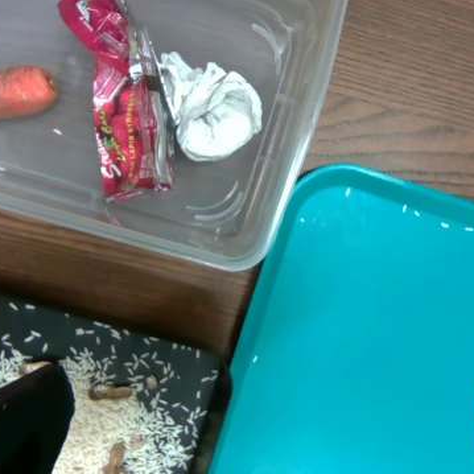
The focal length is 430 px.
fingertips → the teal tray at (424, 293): 26 cm
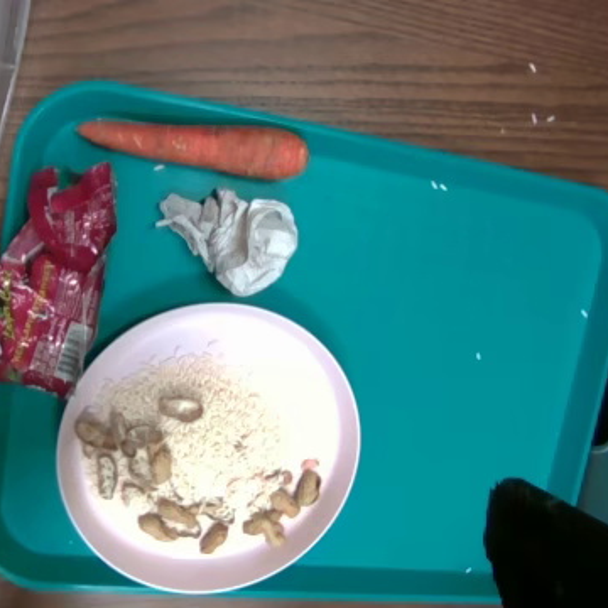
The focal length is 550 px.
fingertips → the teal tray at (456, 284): 32 cm
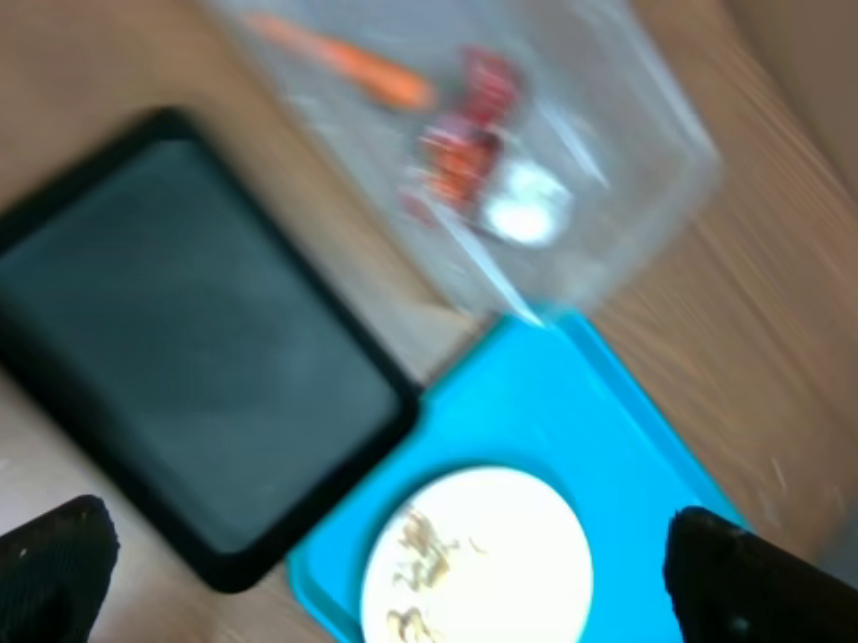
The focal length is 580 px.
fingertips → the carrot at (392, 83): 36 cm
